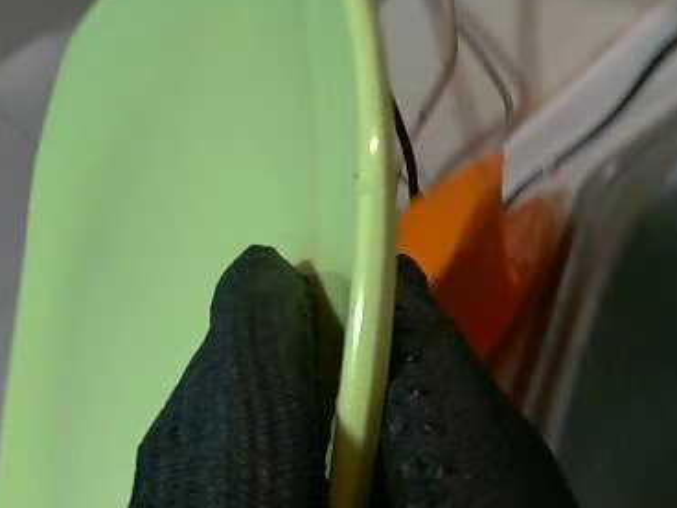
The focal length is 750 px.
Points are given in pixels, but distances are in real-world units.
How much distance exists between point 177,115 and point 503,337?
0.897 ft

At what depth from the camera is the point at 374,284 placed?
73 mm

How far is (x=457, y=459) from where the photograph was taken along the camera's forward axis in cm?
6.3

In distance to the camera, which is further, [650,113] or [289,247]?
[650,113]

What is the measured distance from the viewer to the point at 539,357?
1.208ft

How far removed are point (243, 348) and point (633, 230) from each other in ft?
1.158

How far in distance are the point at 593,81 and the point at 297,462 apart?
0.493 meters

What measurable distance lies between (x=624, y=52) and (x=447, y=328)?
462 mm

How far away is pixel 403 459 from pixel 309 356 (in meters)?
0.014

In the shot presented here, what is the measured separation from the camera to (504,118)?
0.554 metres

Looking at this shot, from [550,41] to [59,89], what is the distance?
0.375 m

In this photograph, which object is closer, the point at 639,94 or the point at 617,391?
the point at 617,391

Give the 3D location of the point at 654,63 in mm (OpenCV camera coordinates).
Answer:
(196, -119, 467)

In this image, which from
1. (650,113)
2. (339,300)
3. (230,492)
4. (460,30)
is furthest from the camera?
(460,30)

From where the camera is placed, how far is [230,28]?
0.144 m

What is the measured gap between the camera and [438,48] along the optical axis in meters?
0.536

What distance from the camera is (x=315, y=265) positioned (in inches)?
3.92

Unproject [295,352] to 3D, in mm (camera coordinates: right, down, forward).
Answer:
(-4, 9, 71)

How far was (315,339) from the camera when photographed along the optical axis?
8.1cm

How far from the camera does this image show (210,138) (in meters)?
0.152

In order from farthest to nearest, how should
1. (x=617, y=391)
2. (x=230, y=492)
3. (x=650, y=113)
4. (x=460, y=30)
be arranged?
(x=460, y=30)
(x=650, y=113)
(x=617, y=391)
(x=230, y=492)

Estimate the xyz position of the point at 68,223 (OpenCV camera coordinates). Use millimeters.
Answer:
(-84, -9, 220)

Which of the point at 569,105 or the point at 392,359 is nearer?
the point at 392,359
